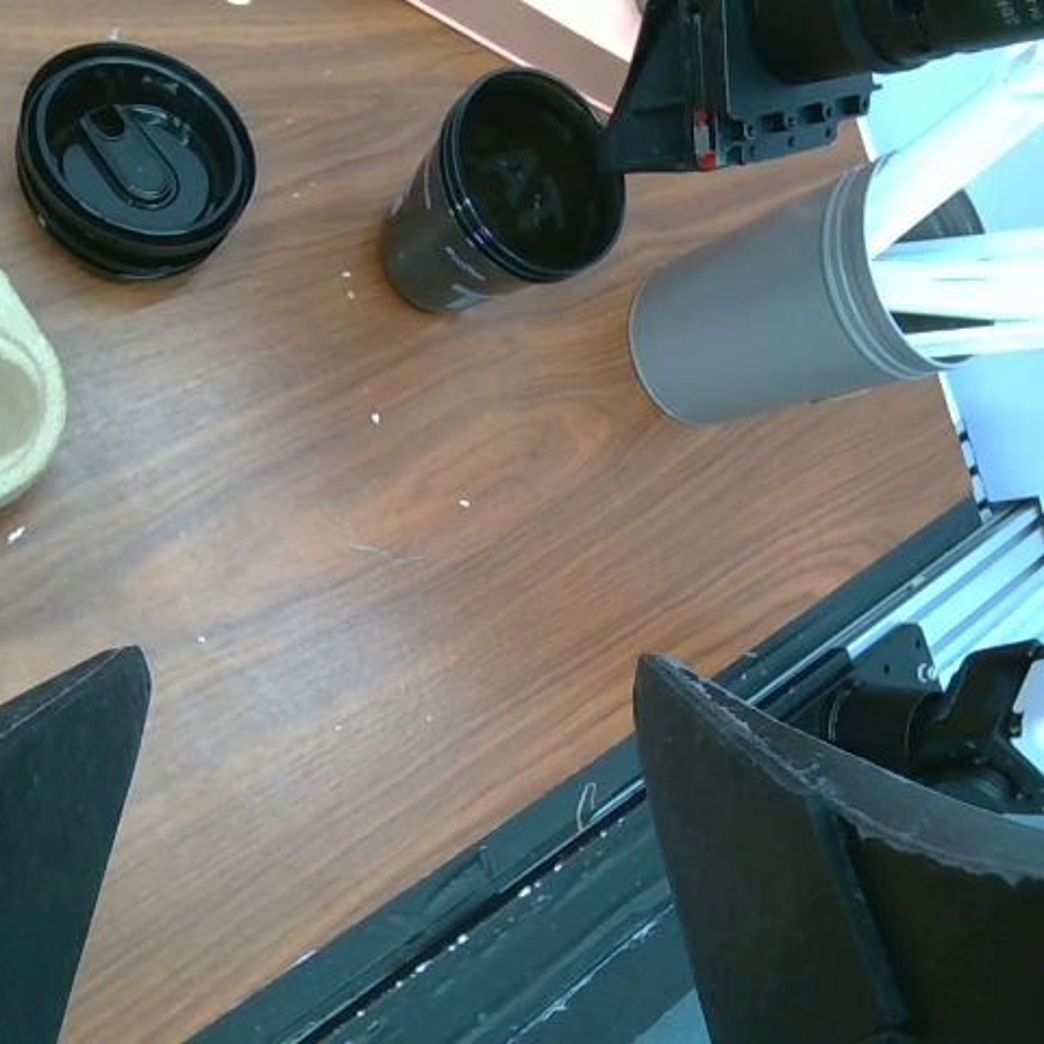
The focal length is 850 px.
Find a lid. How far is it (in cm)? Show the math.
Position in the image: (138, 157)
Edge pixels: (52, 234), (205, 81)
Size in the image = √((205 - 52)² + (234 - 81)²) = 216 px
Actual size ≈ 9.2 cm
Depth = focal length × actual size / size in the image = 850 × 9.2 / 216 = 36.2 cm
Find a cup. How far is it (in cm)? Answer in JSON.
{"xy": [510, 207], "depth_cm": 40.9}
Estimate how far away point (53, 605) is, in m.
0.352
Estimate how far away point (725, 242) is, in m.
0.461
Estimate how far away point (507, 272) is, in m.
0.362
